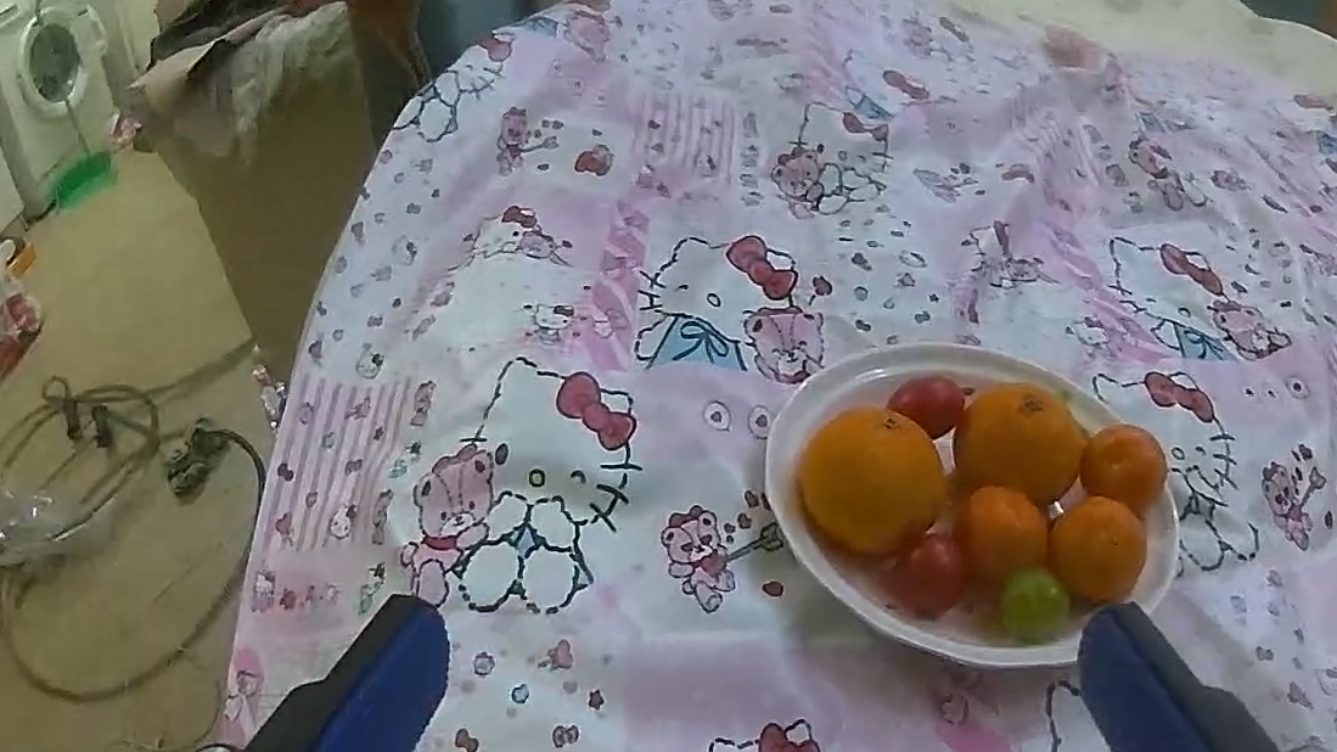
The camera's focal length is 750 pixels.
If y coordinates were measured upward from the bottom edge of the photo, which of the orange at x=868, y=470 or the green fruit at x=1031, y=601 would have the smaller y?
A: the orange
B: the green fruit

B

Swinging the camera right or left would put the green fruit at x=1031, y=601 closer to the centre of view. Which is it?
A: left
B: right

B

